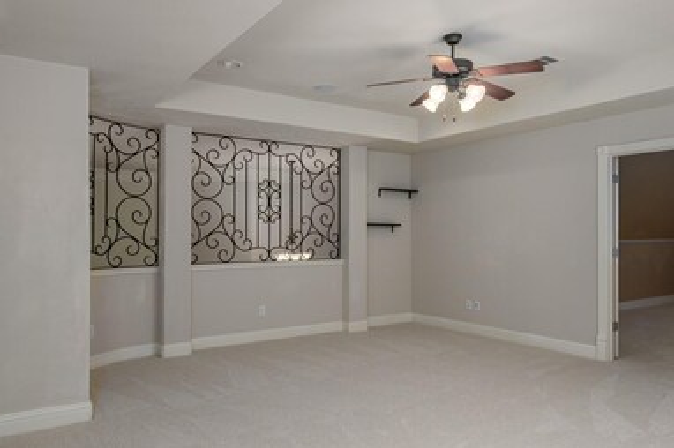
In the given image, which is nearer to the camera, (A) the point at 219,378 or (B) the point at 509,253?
(A) the point at 219,378

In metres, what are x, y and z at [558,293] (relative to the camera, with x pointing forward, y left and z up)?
(5.66, -2.30, -0.73)

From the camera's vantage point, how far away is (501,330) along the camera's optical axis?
617 centimetres

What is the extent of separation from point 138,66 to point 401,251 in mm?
4562

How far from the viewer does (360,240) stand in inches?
263

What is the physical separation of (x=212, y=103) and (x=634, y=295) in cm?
733

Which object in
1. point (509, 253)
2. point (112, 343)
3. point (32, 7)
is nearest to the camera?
point (32, 7)

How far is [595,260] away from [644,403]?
166 cm

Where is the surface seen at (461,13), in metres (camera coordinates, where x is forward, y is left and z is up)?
(3.38, -0.78, 1.33)

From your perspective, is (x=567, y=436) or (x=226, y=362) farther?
(x=226, y=362)

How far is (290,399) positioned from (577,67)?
11.8ft

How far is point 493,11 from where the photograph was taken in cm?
337

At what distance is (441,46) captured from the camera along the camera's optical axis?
3.92m

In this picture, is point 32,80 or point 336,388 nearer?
point 32,80

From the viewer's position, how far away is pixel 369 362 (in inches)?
201

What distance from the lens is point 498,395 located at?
4.15m

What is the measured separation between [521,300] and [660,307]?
419 cm

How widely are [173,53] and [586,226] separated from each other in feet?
14.0

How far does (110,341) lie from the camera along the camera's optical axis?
16.5ft

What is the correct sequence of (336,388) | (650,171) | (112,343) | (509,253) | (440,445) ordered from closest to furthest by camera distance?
1. (440,445)
2. (336,388)
3. (112,343)
4. (509,253)
5. (650,171)

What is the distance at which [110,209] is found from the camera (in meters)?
9.39

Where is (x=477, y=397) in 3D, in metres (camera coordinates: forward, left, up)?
(4.10, -1.06, -1.32)

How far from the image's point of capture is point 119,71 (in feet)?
11.9
